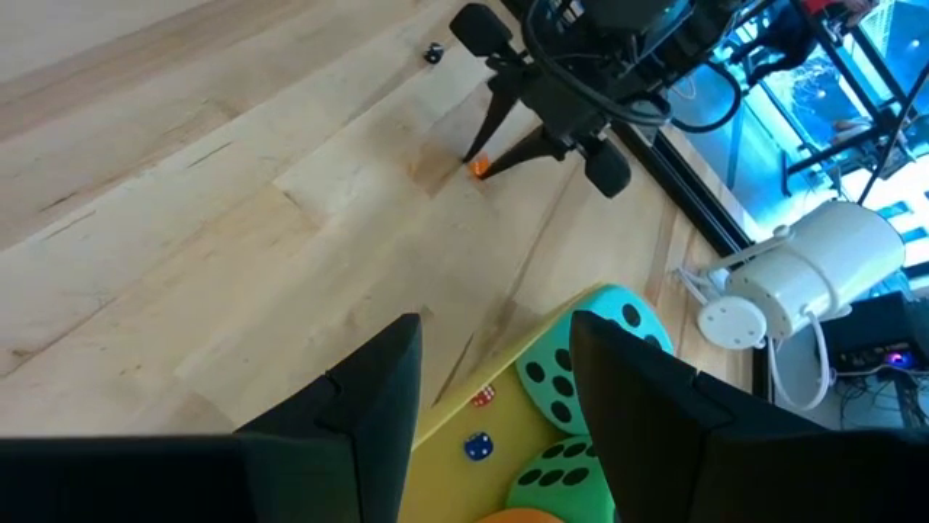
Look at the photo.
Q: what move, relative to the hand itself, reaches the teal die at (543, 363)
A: 1.8in to the right; 5.0in down; 7.5in forward
